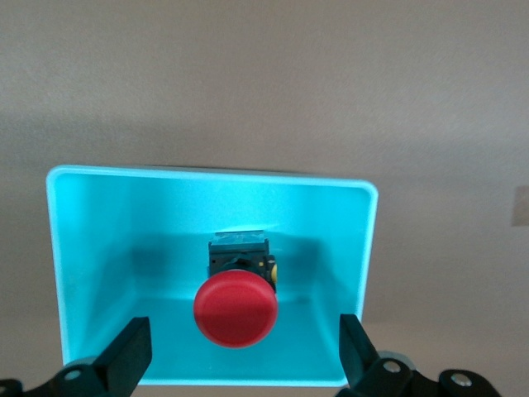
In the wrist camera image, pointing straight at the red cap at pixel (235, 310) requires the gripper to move up.
